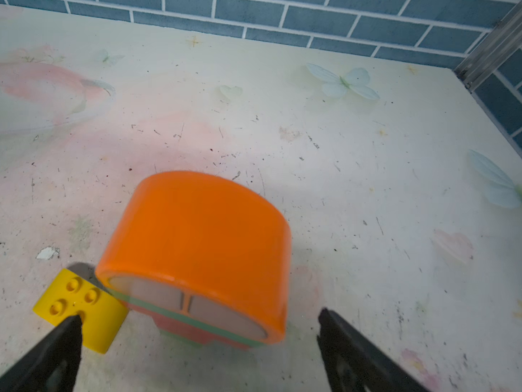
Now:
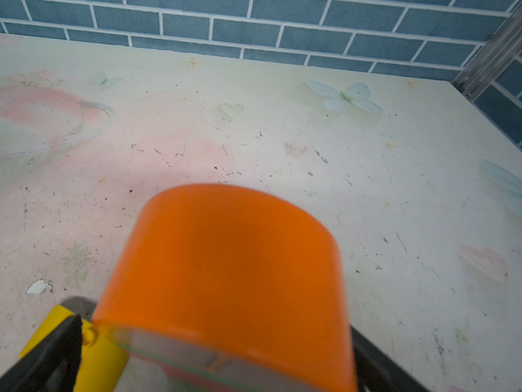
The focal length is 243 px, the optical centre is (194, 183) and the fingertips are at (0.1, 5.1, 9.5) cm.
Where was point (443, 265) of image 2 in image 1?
[415, 247]
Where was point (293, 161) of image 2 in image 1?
[286, 145]
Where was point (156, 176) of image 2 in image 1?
[155, 156]
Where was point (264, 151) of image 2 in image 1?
[259, 134]
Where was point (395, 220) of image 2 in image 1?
[377, 205]
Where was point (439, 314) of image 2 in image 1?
[404, 290]
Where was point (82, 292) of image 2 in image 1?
[86, 259]
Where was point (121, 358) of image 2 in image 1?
[121, 311]
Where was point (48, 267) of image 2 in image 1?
[55, 236]
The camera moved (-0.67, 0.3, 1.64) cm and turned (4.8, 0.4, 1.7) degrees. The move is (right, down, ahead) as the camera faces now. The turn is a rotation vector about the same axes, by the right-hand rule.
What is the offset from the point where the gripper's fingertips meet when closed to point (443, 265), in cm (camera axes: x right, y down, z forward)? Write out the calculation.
In image 1: (415, 247)
Lens distortion: small
Without the rotation = (415, 247) rotated by (-4.8, -0.4, -1.7) degrees = (419, 262)
Disparity in x = 419 - 443 = -24 px
Pixels from centre = 419 - 194 = 225 px
Depth = (focal length · move right - pixels from centre · move ahead) / disparity = (243 · (-0.67) - 225 · 1.64) / (-24) = (-162.81 - 369) / (-24) = -531.81 / (-24) = 22.2 cm
Right of the camera ≈ 22.8 cm
Down from the camera ≈ 6.9 cm
Offset = (right, down, depth) - fingertips = (22.8, 6.9, 22.2) - (0.1, 5.1, 9.5) = (22.7, 1.8, 12.7) cm
If I closed now, would that point be between the fingertips? no
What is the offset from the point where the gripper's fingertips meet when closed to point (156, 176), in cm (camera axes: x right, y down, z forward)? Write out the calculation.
In image 1: (155, 156)
Lens distortion: small
Without the rotation = (155, 156) rotated by (-4.8, -0.4, -1.7) degrees = (153, 178)
Disparity in x = 153 - 156 = -3 px, too small to triangulate
Depth ≈ 26.5 cm
Right of the camera = (x - centre x) · depth / focal length = (156 - 194) · 26.5 / 243 = -4.1 cm
Down from the camera = (y - centre y) · depth / focal length = (176 - 183) · 26.5 / 243 = -0.8 cm
Offset = (right, down, depth) - fingertips = (-4.1, -0.8, 26.5) - (0.1, 5.1, 9.5) = (-4.2, -5.9, 17.0) cm
If I closed now, would that point be between the fingertips? no
